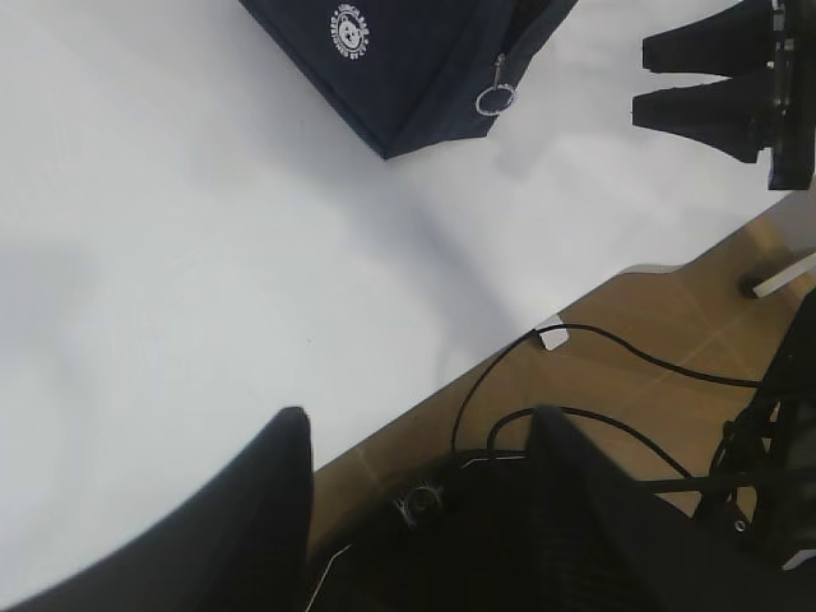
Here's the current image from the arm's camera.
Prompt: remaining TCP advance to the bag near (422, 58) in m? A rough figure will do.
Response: The bag near (422, 58): 0.32 m.

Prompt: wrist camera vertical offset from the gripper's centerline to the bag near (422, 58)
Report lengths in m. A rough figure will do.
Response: That's 0.06 m up, gripper frame.

